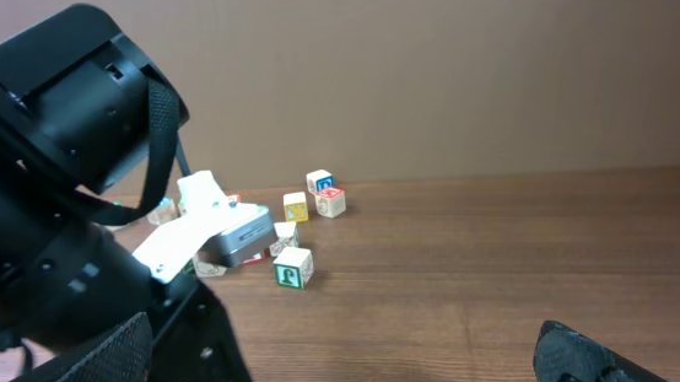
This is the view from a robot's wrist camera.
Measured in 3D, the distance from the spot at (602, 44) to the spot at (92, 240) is 62 centimetres.
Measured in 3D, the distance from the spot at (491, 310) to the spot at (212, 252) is 25 centimetres.
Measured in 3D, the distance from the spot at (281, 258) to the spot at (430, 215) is 21 centimetres.
